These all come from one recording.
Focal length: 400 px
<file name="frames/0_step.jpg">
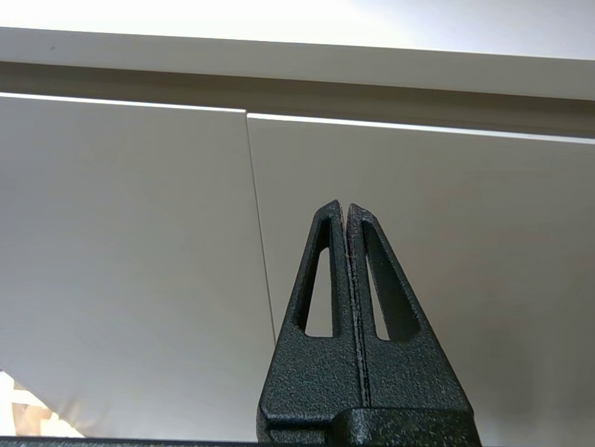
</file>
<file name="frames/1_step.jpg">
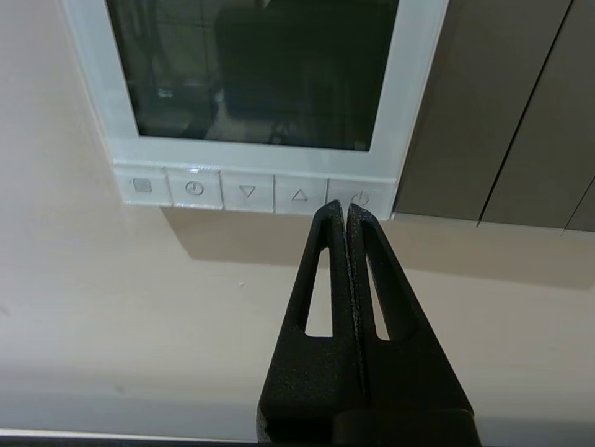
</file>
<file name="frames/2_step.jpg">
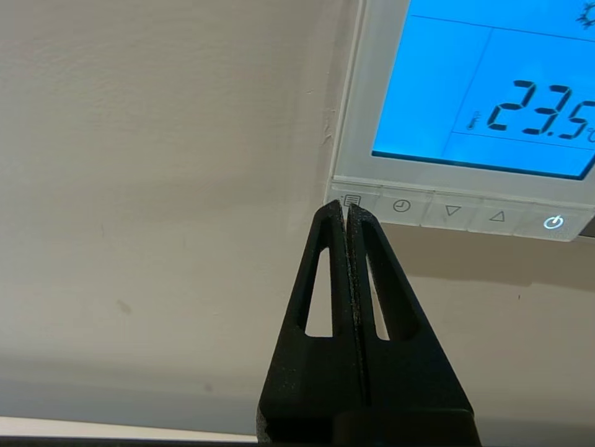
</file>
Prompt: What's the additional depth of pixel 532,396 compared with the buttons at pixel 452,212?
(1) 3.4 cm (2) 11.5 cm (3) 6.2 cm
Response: 2

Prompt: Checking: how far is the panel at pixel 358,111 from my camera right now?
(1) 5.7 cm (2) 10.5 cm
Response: 2

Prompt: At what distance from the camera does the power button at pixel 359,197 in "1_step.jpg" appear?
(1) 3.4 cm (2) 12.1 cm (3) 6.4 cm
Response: 2

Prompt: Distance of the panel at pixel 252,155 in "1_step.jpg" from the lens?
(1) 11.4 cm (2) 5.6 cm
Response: 1

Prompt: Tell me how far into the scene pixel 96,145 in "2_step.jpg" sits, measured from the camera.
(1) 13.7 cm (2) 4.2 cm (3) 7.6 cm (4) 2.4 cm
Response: 1

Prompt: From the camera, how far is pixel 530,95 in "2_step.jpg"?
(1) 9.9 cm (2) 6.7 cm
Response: 1

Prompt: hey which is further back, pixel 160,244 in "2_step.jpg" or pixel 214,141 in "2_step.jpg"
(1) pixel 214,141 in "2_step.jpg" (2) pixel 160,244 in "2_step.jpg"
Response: 2

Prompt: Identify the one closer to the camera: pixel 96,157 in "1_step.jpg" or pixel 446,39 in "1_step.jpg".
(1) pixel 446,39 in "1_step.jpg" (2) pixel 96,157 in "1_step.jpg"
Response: 1

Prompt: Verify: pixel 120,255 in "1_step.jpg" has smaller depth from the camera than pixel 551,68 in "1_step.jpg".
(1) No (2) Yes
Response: 1

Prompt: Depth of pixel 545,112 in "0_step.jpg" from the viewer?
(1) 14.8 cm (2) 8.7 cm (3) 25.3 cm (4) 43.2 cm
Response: 3

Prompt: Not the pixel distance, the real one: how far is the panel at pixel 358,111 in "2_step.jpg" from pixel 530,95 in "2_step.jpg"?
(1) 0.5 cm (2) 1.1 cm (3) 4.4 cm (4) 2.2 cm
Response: 3

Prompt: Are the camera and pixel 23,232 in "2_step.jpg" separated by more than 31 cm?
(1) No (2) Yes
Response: 1

